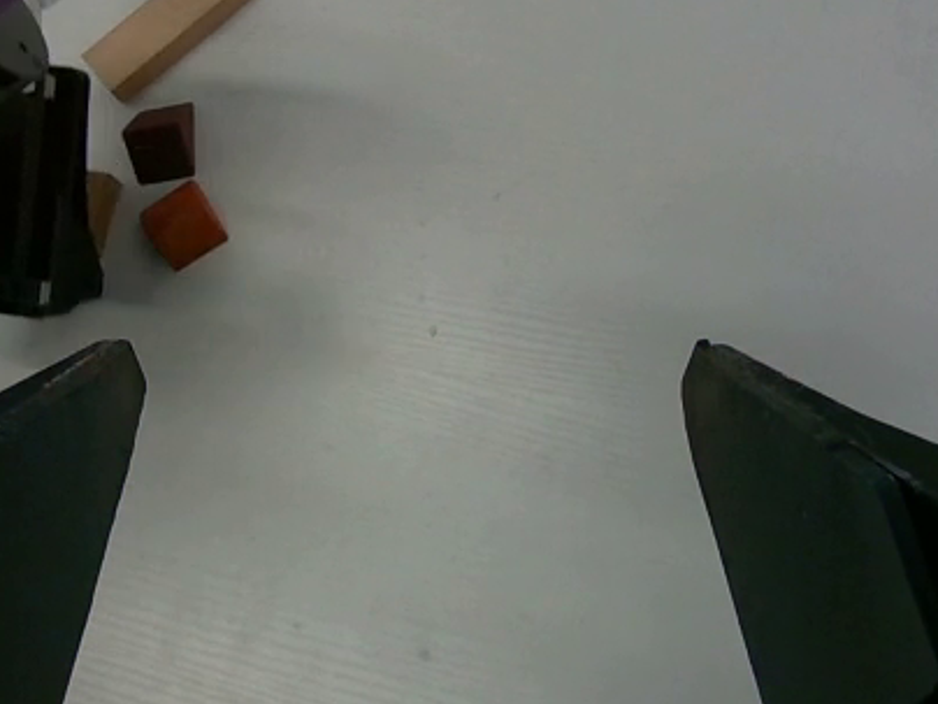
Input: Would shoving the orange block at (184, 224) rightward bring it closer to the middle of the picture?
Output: yes
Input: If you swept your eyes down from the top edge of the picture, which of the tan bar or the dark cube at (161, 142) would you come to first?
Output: the tan bar
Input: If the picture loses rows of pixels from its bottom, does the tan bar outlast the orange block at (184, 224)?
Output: yes
